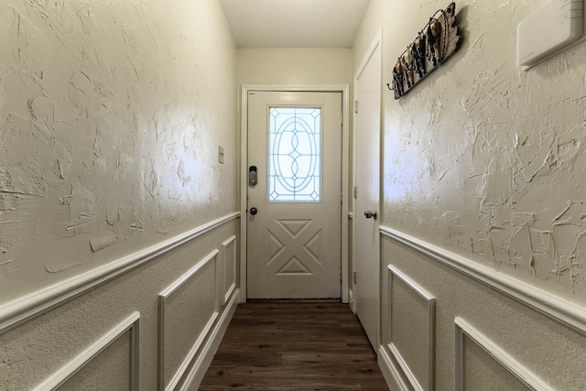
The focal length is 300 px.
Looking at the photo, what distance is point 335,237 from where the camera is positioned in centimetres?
285

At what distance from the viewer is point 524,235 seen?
0.71m

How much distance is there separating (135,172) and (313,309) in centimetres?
212

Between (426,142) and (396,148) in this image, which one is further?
(396,148)

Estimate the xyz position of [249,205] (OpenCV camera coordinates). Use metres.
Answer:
(-0.41, 0.09, 2.82)

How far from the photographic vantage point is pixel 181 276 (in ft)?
4.59

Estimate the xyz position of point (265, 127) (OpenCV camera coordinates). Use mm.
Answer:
(-262, -635, 2809)

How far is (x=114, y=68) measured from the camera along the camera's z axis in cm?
87

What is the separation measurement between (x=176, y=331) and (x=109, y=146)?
903 millimetres

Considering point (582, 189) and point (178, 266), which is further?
point (178, 266)

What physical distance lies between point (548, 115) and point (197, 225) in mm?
1480

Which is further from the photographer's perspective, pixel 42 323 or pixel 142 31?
pixel 142 31

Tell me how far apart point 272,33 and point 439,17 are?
1.80 m

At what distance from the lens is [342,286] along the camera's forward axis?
9.31ft

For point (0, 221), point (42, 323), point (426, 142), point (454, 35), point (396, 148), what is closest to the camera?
point (0, 221)

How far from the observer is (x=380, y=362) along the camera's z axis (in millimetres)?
1819

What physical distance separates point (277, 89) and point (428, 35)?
1.83 m

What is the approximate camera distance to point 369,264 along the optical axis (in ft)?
6.97

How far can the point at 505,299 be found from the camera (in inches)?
30.5

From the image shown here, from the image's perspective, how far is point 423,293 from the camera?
1224 mm

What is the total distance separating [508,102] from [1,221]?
1129mm

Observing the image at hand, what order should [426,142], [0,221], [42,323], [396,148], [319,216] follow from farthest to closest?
[319,216]
[396,148]
[426,142]
[42,323]
[0,221]

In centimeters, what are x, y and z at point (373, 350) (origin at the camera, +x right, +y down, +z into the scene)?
(54, 104, 201)
